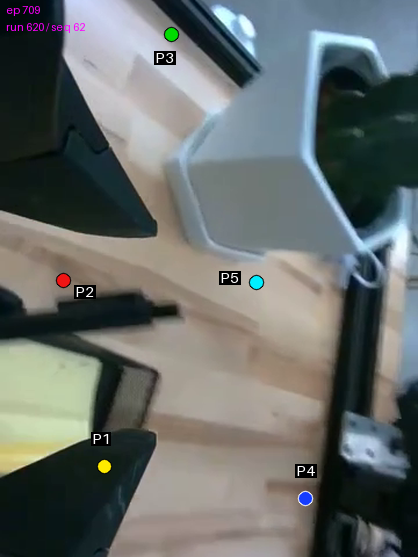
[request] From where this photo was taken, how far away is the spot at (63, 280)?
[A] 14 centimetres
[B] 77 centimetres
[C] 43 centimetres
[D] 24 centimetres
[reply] D
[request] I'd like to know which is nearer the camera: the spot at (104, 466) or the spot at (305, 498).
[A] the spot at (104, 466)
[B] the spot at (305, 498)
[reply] A
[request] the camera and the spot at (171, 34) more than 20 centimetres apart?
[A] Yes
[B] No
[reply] A
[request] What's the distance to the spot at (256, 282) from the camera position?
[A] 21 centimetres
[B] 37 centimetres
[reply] B
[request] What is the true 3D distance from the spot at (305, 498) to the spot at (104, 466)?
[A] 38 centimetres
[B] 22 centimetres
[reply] A
